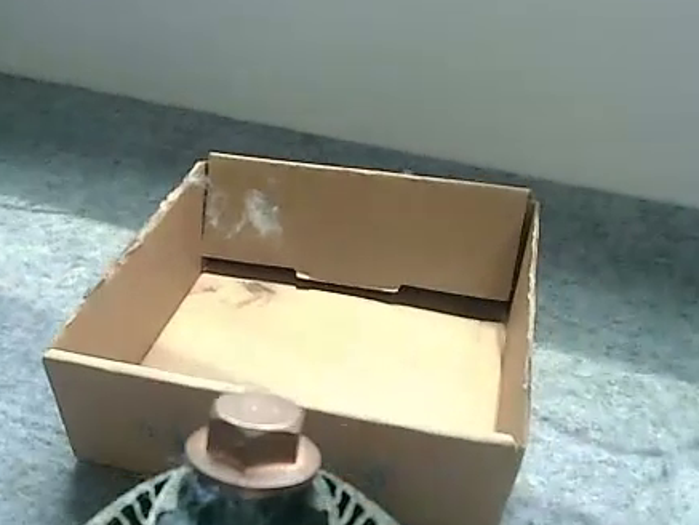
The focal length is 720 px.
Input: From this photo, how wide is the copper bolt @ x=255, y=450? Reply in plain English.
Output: A grasp on the copper bolt @ x=255, y=450 requires a jaw opening of about 18 mm.
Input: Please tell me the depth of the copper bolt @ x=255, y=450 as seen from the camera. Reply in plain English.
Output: Measured from the camera, the copper bolt @ x=255, y=450 is 104 mm away.
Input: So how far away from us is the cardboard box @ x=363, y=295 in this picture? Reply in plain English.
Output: The cardboard box @ x=363, y=295 is at a depth of 340 mm.
